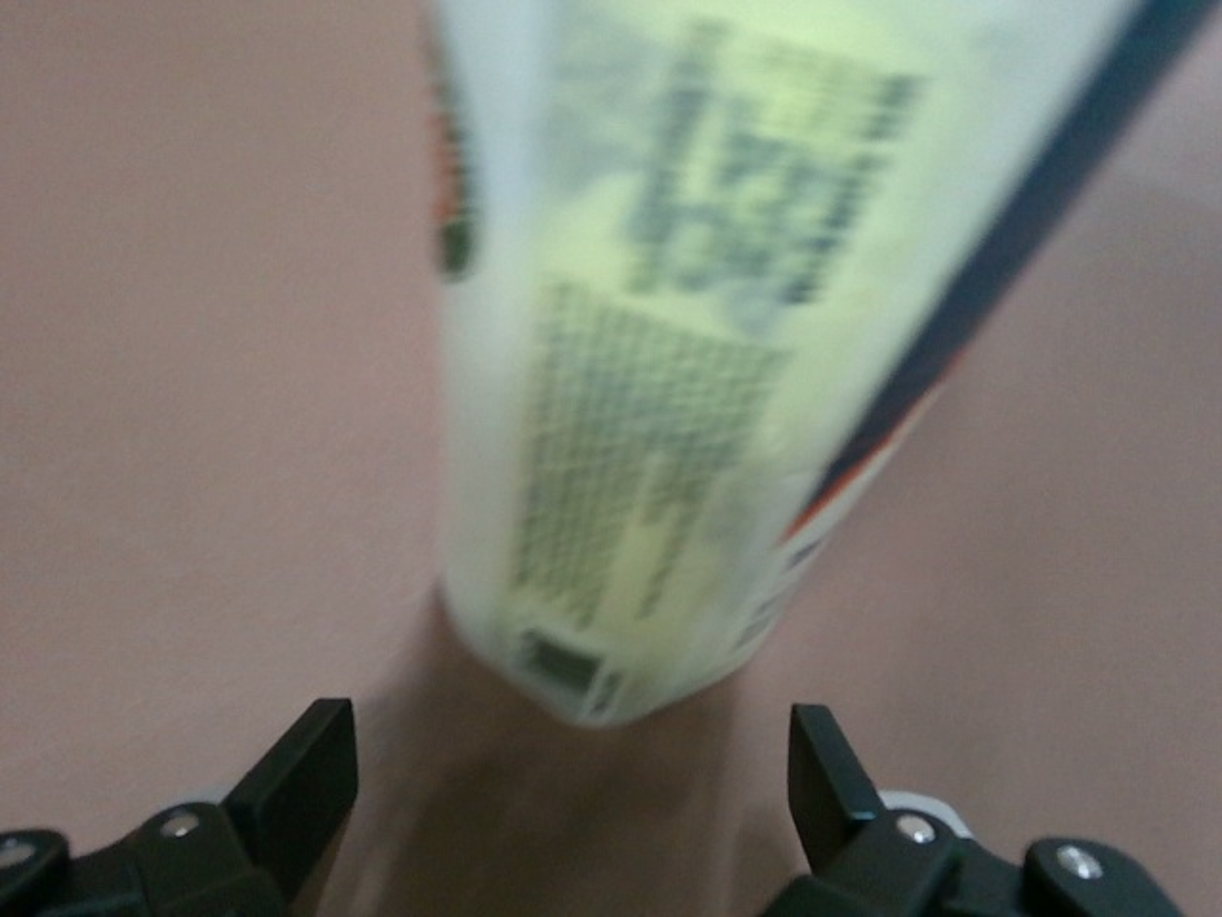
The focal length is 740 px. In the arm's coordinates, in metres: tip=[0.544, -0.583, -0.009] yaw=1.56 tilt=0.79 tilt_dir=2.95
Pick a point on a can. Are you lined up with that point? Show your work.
Can: pixel (650, 423)
Where the gripper would land if lowered straight down: (570, 746)
Gap right in the picture ≈ -0.001 m
Gap up in the picture ≈ 0.004 m
Picture right, in the arm's axes = (cos(yaw), sin(yaw)) = (cos(1.56), sin(1.56)) = (0.011, 1.000)
Picture up, in the arm's axes = (-sin(yaw), cos(yaw)) = (-1.000, 0.011)
Move = gap right · picture right + gap up · picture up = -0.001 · (0.011, 1.000) + 0.004 · (-1.000, 0.011) = (-0.004, -0.001) m
Target = tip + move = (0.544, -0.583) + (-0.004, -0.001) = (0.540, -0.584) m
Length of the move = √((-0.004)² + (-0.001)²) = 0.004 m
Lined up (within 0.02 m)? 0.004 < 0.02, so yes
